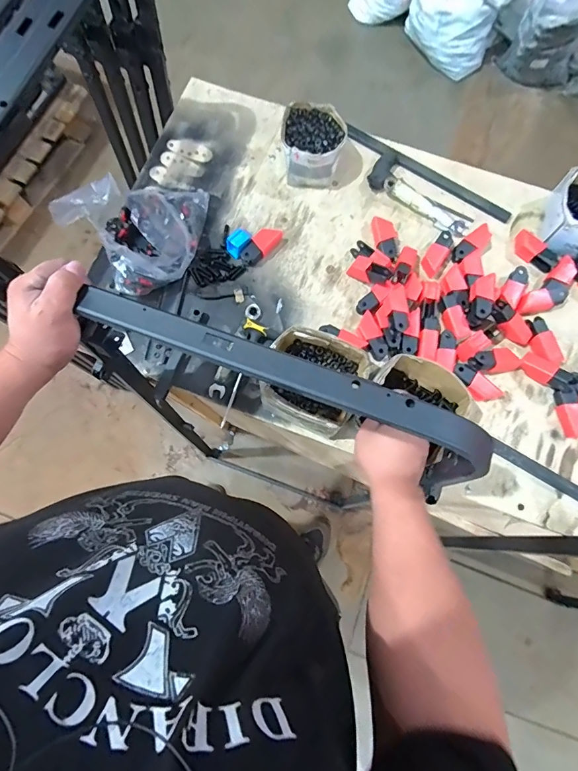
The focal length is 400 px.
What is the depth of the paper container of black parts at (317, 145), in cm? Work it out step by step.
Edge pixels: (311, 103), (311, 188)
True span ≈ 15.8 cm
Span in the image = 188 - 103 = 85 px
Distance = focal length × true span / span in the image = 400 × 15.8 / 85 = 74.4 cm
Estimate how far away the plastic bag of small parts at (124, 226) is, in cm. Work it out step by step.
Edge pixels: (49, 208), (208, 208)
True span ≈ 27.7 cm
Span in the image = 208 - 49 = 159 px
Distance = focal length × true span / span in the image = 400 × 27.7 / 159 = 69.7 cm
